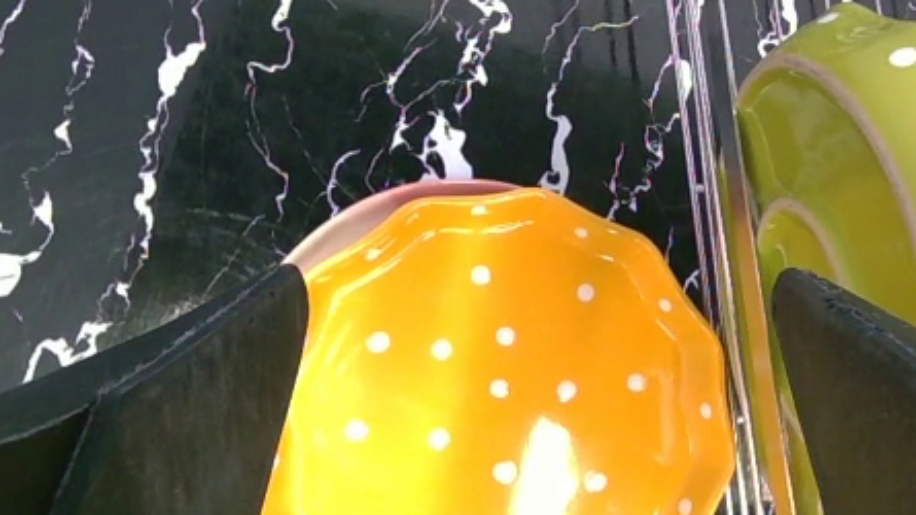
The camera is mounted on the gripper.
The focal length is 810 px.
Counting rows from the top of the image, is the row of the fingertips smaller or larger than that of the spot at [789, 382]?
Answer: smaller
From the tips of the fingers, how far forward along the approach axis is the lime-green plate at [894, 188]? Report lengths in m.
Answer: 0.040
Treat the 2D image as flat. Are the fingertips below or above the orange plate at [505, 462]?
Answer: above
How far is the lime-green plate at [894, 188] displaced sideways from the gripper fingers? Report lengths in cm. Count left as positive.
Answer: -8.1
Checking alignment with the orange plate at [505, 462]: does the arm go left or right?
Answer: left
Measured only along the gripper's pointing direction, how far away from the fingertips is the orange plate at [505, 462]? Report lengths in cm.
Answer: 4.5
